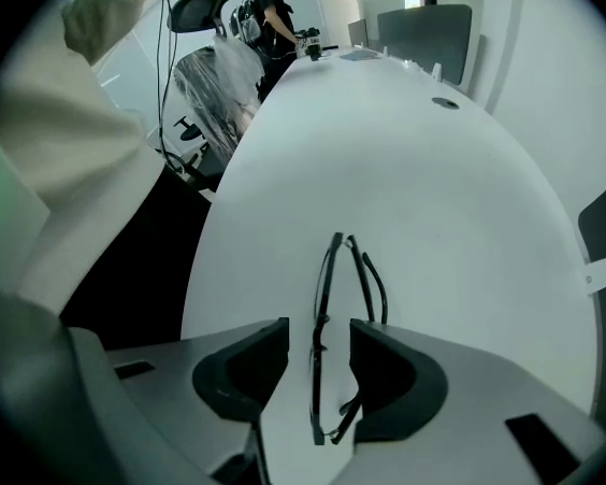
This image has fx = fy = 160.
The depth of the surface at x=308, y=148 exceeds that of the white table at x=421, y=179 by 76 mm.
The straight-line distance between the surface at x=262, y=229 and the white table at x=421, y=179 is 202 mm.
The surface at x=380, y=343 has a depth from the camera of 61 mm.
Comparing the surface at x=446, y=198 and the surface at x=248, y=144, the more distant object is the surface at x=248, y=144.
Seen from the camera, the surface at x=262, y=229 lies at a depth of 191 mm.
Looking through the camera, the surface at x=341, y=157 is about 207 mm away.
As the crow flies, the surface at x=248, y=144 to the surface at x=446, y=198 is 353 mm.
The scene depth at the surface at x=193, y=273 is 200 mm.
